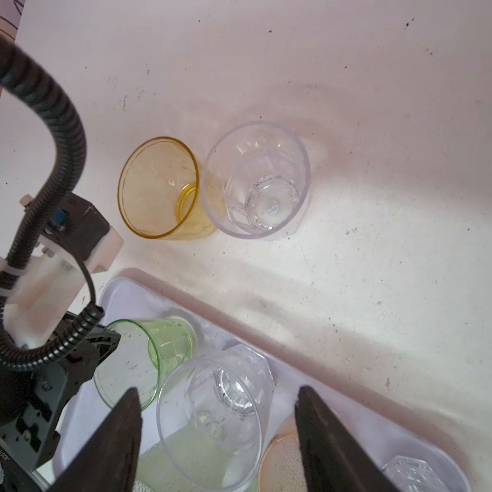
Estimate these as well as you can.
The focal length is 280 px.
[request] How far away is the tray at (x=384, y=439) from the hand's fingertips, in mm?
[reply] 218
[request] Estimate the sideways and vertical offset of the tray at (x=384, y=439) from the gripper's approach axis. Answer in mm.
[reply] 139 to the right / 150 down
